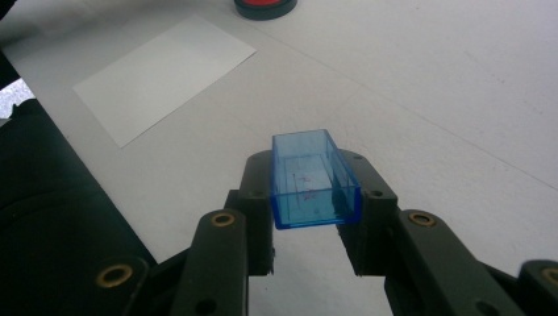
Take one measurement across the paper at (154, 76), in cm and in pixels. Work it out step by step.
Physical size: about 14.5 cm
Endpoints: (97, 117), (220, 30)
Size in the image = sqrt((220 - 97)^2 + (117 - 30)^2) = 151 px
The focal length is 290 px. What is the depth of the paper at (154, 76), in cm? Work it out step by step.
Distance = focal length * physical size / size in the image = 290 * 14.5 / 151 = 27.8 cm
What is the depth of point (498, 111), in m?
0.208
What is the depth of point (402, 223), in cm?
6.9
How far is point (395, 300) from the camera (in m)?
0.070
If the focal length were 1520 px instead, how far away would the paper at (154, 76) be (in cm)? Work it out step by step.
Distance = focal length * physical size / size in the image = 1520 * 14.5 / 151 = 146.0 cm
